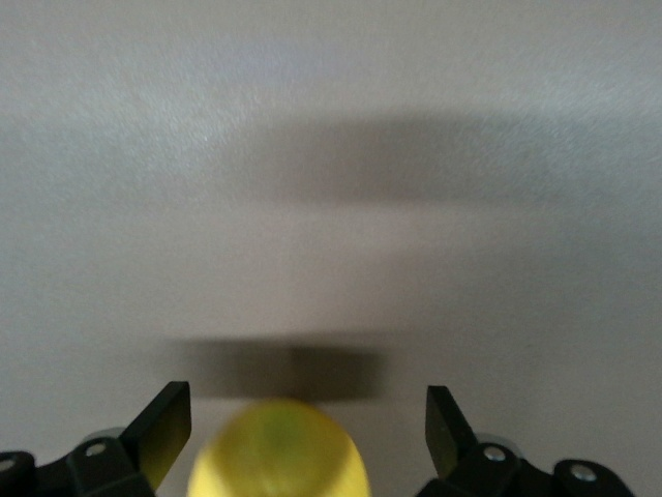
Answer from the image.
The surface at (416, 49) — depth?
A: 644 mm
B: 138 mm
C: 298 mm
B: 138 mm

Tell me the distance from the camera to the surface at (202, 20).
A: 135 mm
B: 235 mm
A: 135 mm

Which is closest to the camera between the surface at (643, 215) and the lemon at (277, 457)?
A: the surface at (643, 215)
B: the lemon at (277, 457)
B: the lemon at (277, 457)

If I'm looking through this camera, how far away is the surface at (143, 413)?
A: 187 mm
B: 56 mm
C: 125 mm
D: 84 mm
C: 125 mm

